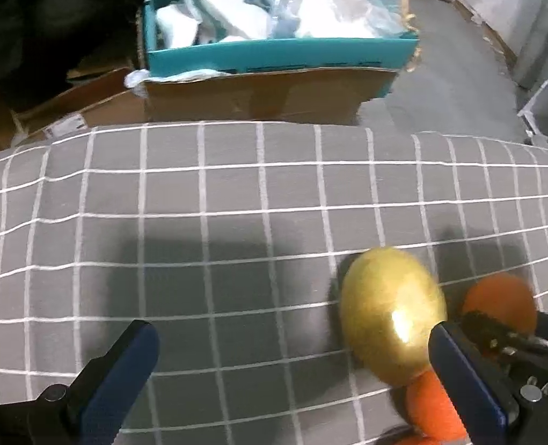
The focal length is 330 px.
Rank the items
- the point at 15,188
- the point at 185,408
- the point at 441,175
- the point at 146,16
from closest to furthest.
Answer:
1. the point at 185,408
2. the point at 15,188
3. the point at 441,175
4. the point at 146,16

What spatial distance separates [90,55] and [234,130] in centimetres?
63.7

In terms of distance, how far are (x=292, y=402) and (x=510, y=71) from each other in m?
1.582

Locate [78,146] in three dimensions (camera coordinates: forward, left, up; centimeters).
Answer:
(20.2, 14.0, 5.5)

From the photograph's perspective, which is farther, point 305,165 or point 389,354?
point 305,165

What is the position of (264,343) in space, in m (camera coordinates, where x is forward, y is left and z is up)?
(0.188, 0.006, -0.072)

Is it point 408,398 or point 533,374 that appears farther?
point 408,398

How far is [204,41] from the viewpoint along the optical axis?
37.4 cm

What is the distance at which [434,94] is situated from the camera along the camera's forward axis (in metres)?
0.877

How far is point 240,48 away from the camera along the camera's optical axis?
320 millimetres

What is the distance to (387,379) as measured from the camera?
150 millimetres

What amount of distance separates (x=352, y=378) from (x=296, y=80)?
33.9cm

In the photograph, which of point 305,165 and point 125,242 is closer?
point 125,242

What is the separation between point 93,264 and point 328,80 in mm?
355

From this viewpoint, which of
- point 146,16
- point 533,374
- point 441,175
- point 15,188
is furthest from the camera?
point 146,16

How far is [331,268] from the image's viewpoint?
0.214m

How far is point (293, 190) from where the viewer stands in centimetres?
22.5

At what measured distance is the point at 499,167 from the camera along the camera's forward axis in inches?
10.03

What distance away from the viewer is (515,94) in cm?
100.0

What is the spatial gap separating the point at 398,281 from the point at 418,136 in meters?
0.142

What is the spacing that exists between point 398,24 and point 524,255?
0.315 metres

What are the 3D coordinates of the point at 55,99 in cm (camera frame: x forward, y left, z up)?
(52.1, 44.1, 24.7)

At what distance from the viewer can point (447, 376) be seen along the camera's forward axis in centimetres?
8.4
